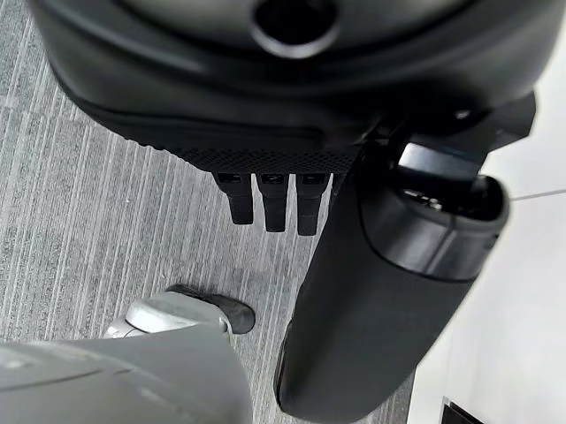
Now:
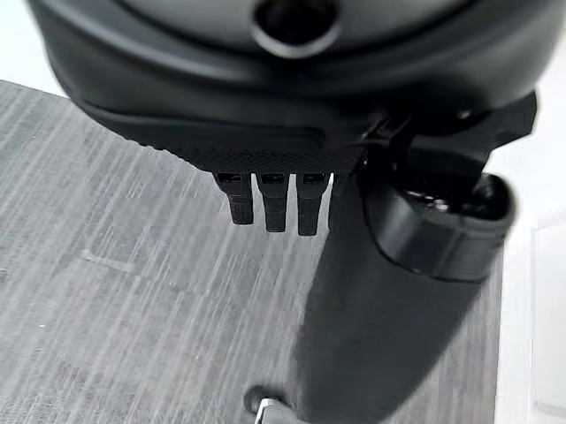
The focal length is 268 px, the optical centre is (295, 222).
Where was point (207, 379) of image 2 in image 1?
[145, 225]
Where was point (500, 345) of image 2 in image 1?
hidden
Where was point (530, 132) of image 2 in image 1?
on the gripper
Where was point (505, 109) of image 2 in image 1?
on the gripper
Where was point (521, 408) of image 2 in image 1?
hidden
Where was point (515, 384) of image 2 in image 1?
hidden
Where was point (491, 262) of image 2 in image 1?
on the gripper
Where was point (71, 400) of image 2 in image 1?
out of view
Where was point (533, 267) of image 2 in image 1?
hidden
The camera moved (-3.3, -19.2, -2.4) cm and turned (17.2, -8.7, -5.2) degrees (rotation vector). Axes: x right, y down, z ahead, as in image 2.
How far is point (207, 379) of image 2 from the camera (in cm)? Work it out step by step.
Same point in image 1: (145, 225)
Lens distortion: small
Corrected for the turn = (145, 225) rotated by (-17.2, 8.7, 5.2) degrees = (187, 293)
Parallax in y = 293 − 379 = -86 px
Pixels from centre = 293 − 222 = 71 px
Depth = (focal length × move down − pixels from centre × move ahead) ÷ parallax = (268 × (-19.2) − 71 × (-2.4)) ÷ (-86) = (-5145.6 − (-170.4)) ÷ (-86) = -4975.2 ÷ (-86) = 57.9 cm
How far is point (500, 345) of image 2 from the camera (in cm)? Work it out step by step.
Same point in image 1: hidden, so can't triangulate
Depth ≈ 64.4 cm
